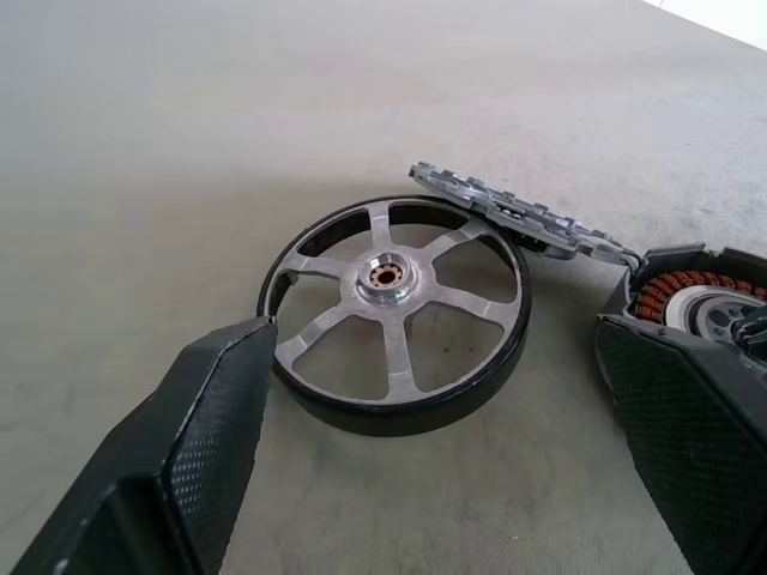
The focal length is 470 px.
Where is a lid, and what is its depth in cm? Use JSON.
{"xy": [563, 236], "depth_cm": 15.5}
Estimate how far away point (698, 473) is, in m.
0.067
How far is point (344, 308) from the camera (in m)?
0.137
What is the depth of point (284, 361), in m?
0.131
